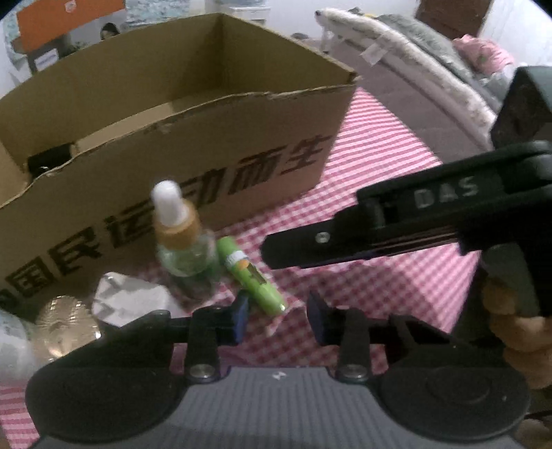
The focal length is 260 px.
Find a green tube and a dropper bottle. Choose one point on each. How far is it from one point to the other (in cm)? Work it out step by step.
Green tube: pixel (250, 276), depth ≈ 16.2 cm
Dropper bottle: pixel (181, 235), depth ≈ 10.6 cm
Gap across the image ≈ 3.6 cm
Depth gap = 16.2 − 10.6 = 5.6 cm
Straight-line distance = √(gap across the image² + depth gap²) = √(3.6² + 5.6²) = 6.7 cm
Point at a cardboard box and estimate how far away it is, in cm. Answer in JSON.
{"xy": [207, 145], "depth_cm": 11.7}
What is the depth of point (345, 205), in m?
0.225
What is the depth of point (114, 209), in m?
0.111
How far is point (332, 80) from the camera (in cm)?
15.2
